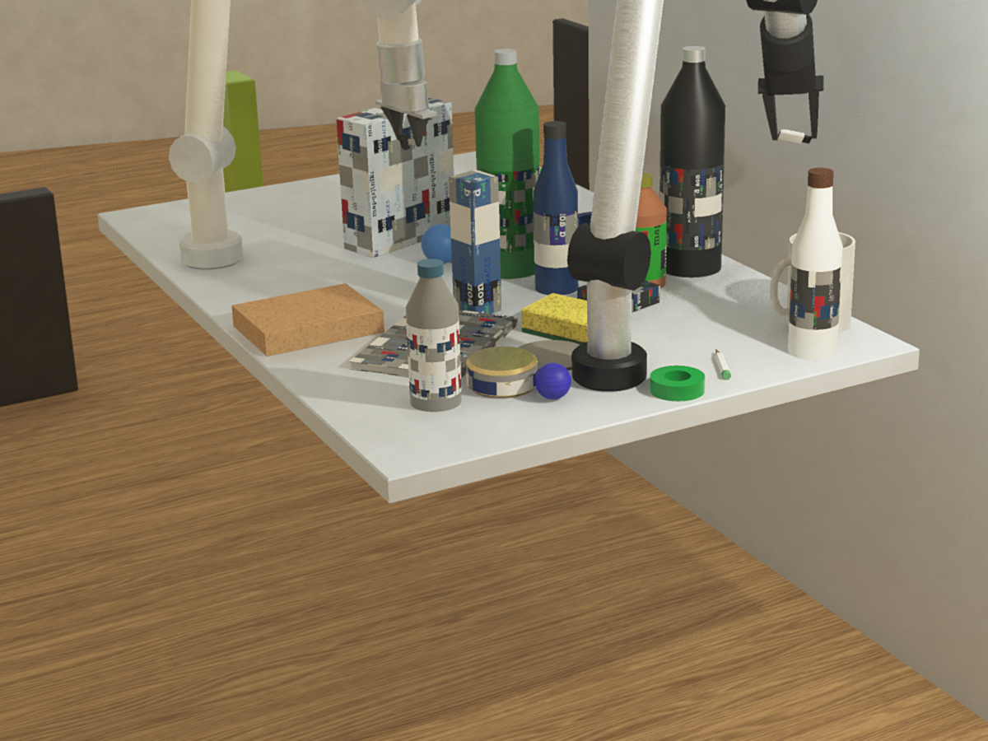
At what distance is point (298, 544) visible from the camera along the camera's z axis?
3.049 metres

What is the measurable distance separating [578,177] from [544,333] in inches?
94.03

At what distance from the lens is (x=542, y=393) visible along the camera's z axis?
204.3cm

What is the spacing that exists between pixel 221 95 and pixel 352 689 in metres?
0.895

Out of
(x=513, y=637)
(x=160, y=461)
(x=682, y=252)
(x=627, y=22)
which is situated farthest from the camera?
(x=160, y=461)

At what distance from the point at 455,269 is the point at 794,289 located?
454 millimetres

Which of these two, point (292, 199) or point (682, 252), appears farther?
point (292, 199)

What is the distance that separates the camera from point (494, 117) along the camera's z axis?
7.759 feet

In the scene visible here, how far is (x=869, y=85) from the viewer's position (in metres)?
2.452

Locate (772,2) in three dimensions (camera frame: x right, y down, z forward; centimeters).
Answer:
(35.1, -46.4, 220.9)

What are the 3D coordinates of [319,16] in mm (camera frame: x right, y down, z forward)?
(-558, -1130, 5591)

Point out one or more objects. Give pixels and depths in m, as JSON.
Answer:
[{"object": "bottle", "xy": [510, 159], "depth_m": 2.384}]

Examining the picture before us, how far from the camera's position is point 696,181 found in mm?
2383

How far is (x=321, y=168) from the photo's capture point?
524.4cm

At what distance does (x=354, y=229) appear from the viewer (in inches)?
100.76

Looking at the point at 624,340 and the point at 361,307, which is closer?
the point at 624,340

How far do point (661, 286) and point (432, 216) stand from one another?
40.3 centimetres

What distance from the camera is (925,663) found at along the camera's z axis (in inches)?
102.51
